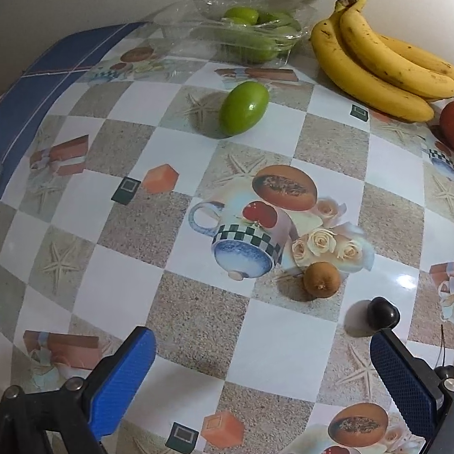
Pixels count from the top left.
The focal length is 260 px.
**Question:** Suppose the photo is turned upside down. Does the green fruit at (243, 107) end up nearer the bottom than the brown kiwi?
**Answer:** Yes

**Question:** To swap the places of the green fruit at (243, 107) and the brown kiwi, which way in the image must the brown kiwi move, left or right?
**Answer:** Left

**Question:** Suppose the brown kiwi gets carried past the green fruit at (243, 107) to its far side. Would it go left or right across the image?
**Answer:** Left

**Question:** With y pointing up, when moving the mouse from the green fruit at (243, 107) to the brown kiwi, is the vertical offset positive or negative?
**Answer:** Negative

